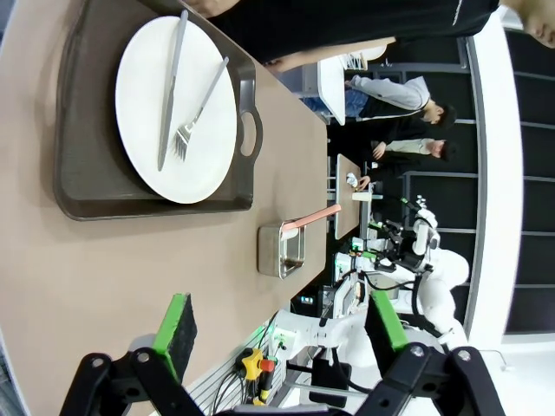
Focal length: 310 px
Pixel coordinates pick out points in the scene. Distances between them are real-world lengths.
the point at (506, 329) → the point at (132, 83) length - 581 cm
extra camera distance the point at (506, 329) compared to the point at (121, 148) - 365 cm
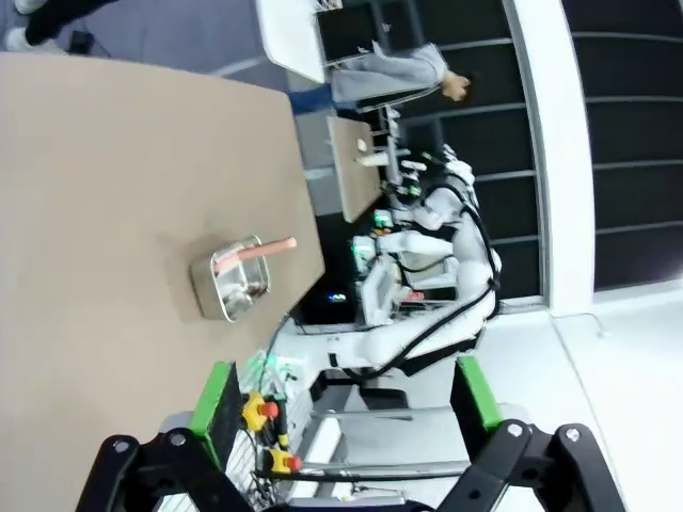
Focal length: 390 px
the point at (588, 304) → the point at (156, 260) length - 531 cm
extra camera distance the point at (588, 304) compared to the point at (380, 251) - 218 cm
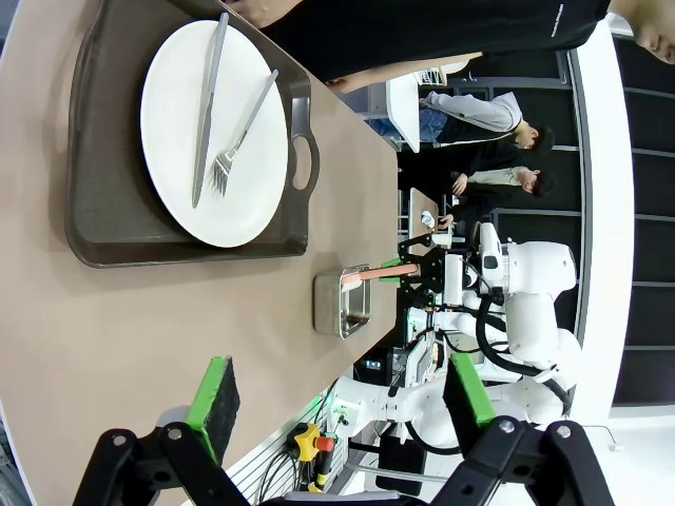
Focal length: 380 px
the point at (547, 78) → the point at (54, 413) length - 523 cm
